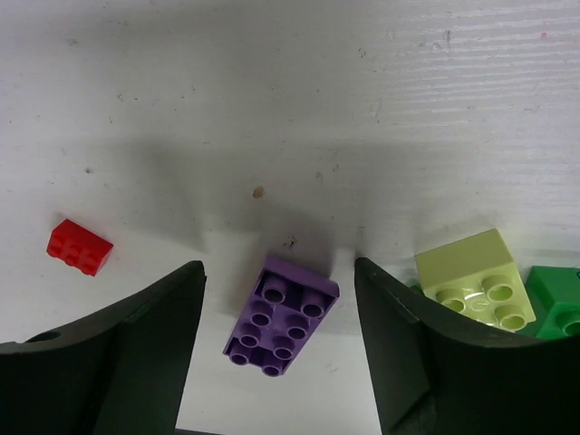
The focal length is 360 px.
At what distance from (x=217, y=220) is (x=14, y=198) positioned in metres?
0.09

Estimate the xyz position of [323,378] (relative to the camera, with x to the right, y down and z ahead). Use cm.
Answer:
(1.8, 8.9, 20.2)

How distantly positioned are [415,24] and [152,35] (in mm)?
78

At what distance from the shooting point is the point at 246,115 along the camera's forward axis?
0.395ft

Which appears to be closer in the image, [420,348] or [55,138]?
[420,348]

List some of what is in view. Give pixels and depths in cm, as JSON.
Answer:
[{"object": "tiny red brick", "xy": [80, 246], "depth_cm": 15.8}, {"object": "pale yellow brick", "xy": [471, 276], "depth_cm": 12.3}, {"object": "white bench", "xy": [272, 91], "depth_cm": 11.5}, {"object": "purple brick", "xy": [281, 316], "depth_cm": 14.8}]

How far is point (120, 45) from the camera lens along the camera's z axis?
0.11 meters

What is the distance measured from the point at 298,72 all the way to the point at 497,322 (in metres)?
0.11

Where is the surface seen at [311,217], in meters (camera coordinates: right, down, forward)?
(0.008, -0.001, 0.140)

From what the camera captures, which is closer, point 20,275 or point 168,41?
point 168,41

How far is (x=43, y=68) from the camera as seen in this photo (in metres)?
0.12

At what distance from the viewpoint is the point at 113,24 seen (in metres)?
0.11

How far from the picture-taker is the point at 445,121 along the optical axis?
0.368 feet

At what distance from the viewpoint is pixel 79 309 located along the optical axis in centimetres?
19.7

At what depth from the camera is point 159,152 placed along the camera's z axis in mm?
133

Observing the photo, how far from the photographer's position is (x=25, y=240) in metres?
0.17

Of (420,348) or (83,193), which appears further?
(83,193)

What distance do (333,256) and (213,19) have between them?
0.315 ft
